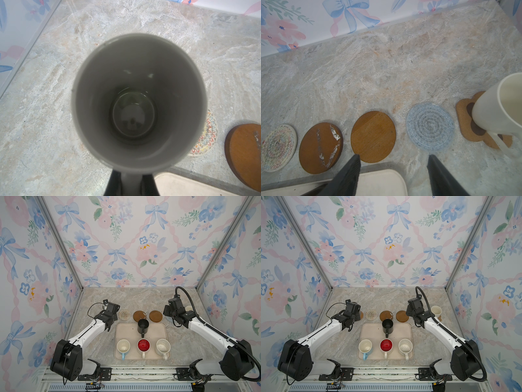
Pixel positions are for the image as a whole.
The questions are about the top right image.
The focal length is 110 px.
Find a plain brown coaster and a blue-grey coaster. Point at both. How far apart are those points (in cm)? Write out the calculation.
Plain brown coaster: pixel (373, 136), depth ≈ 25.6 cm
Blue-grey coaster: pixel (430, 126), depth ≈ 25.1 cm
Gap in the image plane ≈ 13.4 cm
Depth gap = 25.6 − 25.1 = 0.5 cm
Straight-line distance = √(gap in the image plane² + depth gap²) = √(13.4² + 0.5²) = 13.4 cm
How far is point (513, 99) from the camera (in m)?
0.201
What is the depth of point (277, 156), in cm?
27.8
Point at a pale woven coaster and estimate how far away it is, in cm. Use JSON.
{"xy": [277, 147], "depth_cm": 28.6}
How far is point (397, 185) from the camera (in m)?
0.224
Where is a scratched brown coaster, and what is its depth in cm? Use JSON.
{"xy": [320, 147], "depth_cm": 26.5}
